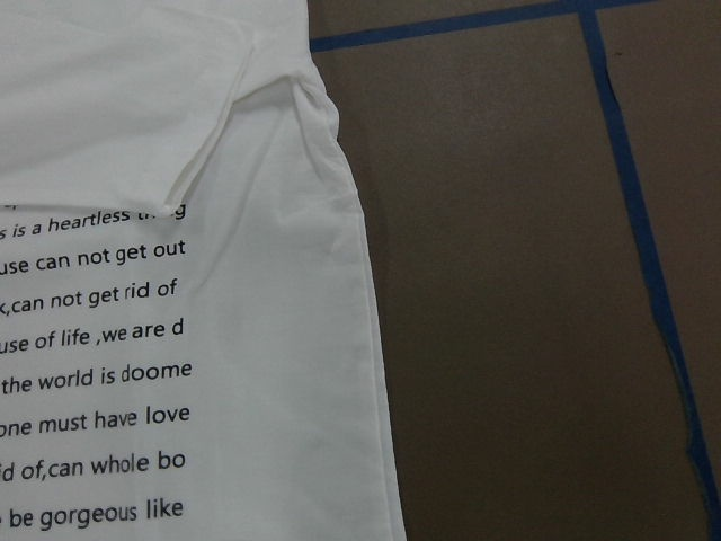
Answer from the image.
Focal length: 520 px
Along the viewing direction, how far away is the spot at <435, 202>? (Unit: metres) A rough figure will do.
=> Looks like 0.29 metres.
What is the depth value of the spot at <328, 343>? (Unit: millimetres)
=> That's 272 millimetres.
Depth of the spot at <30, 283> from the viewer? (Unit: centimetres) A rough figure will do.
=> The depth is 29 centimetres.
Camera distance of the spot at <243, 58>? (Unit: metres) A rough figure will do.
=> Roughly 0.32 metres.
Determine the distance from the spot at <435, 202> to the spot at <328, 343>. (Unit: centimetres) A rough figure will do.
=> Around 10 centimetres.
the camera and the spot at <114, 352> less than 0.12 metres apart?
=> no
